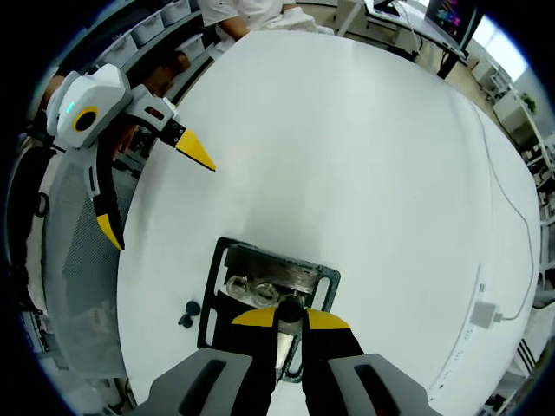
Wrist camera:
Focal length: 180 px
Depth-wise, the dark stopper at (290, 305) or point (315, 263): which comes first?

The dark stopper at (290, 305)

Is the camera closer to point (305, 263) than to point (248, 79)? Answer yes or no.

Yes

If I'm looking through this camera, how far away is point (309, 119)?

217 mm

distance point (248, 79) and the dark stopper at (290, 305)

330 mm

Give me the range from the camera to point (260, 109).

225 mm

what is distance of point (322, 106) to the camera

220 mm

